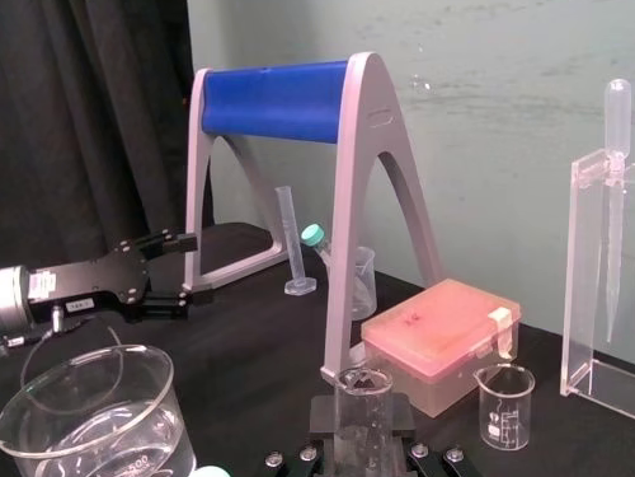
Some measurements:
whether the spot at pixel column 197, row 277 is farther from the viewer than the spot at pixel column 42, row 366
True or false?
true
What distance separates the spot at pixel column 513, row 192 from the camera? Use cm. Leave out the unit.
75.0
Judging by depth only, is the spot at pixel column 440, row 219 nearer to the viewer than the spot at pixel column 0, row 359? True or false?
false
Please determine how far apart the spot at pixel column 401, row 41 and the spot at pixel column 513, row 192 are. Use cm. Leave out the unit.
31.4
Depth estimate for the spot at pixel column 412, row 82, please. Use cm. Leave out the unit.
83.9
distance the spot at pixel column 197, row 277 and the spot at pixel column 412, row 82
Use cm. Leave out the unit.
48.3
Need depth of the spot at pixel column 401, row 41 from the camera. Use cm. Leave out the unit.
82.9
